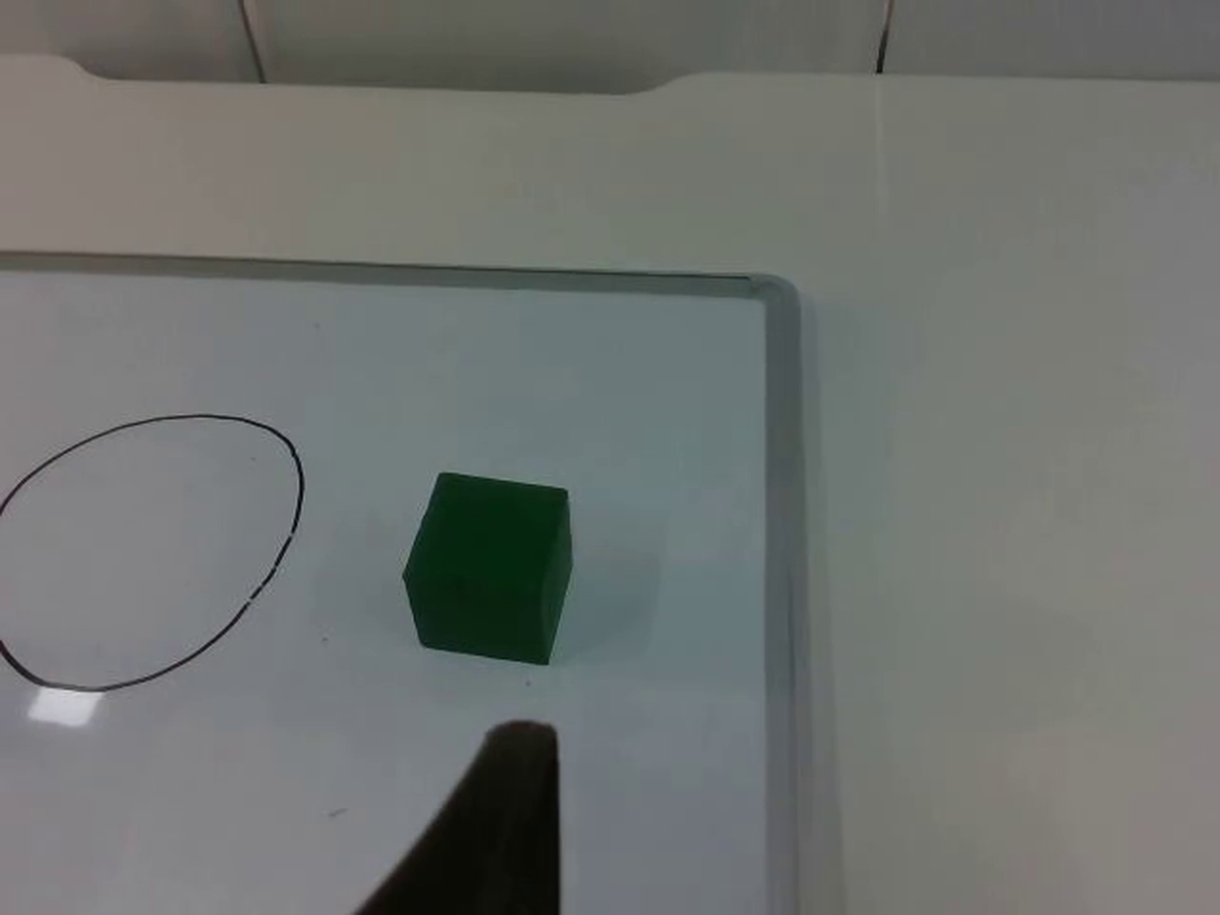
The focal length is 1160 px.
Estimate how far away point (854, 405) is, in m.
0.519
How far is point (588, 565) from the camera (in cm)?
46.1
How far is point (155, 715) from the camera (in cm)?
42.2
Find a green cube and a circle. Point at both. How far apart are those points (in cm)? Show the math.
Green cube: pixel (488, 567), depth ≈ 39.8 cm
Circle: pixel (103, 538), depth ≈ 47.8 cm
Difference in the image plane ≈ 16.5 cm
Depth difference = 47.8 - 39.8 = 8.0 cm
Distance = √(difference in the image plane² + depth difference²) = √(16.5² + 8.0²) = 18.3 cm
